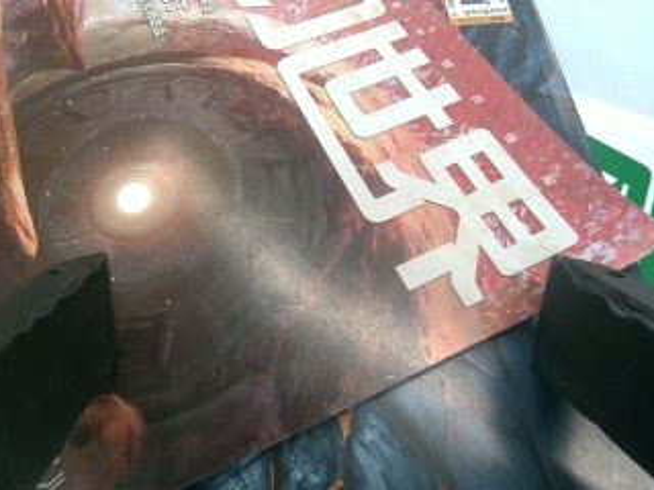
Q1. Please report the distance between the lens and the surface at (311,172). Report lengths in millimeters.
A1. 102

Q2. From where this photo was taken, how far away is the surface at (291,246), in millimeters?
A2. 95

Q3. How far is the surface at (291,246) located from the surface at (348,52), in millimeters?
A3. 63

Q4. From this vantage point, how far off is the surface at (260,225), in millimeters?
A4. 96

Q5. What's the camera's distance to the surface at (440,386), in millimeters?
A5. 97

